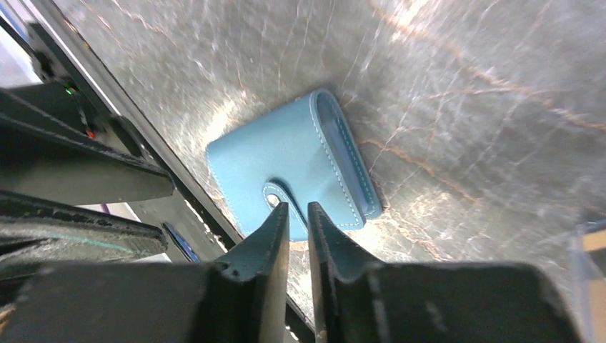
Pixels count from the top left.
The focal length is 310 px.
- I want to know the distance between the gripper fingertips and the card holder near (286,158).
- 3.4 centimetres.
